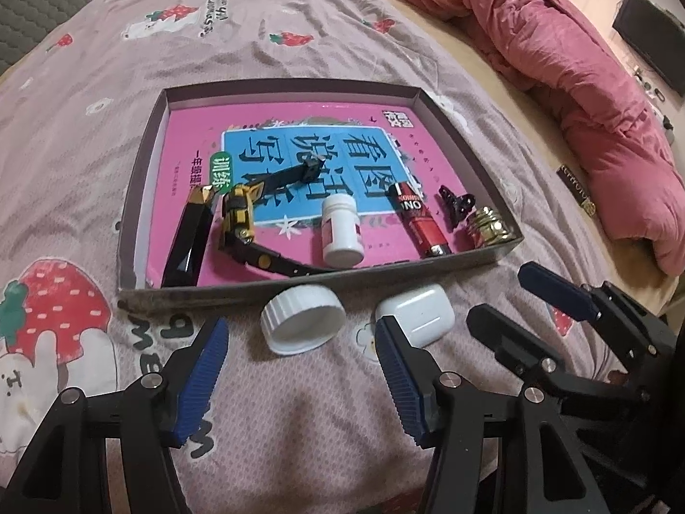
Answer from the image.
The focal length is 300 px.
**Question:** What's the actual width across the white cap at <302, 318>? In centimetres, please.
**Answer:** 4.7 cm

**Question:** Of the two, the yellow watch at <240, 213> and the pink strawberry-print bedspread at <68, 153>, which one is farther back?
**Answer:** the pink strawberry-print bedspread

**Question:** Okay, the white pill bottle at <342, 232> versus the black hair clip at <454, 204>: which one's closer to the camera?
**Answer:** the white pill bottle

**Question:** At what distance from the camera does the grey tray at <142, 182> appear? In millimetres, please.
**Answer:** 206 mm

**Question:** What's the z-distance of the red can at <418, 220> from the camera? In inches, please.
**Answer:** 8.8 in

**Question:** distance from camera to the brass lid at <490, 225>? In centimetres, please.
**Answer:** 20.4 cm

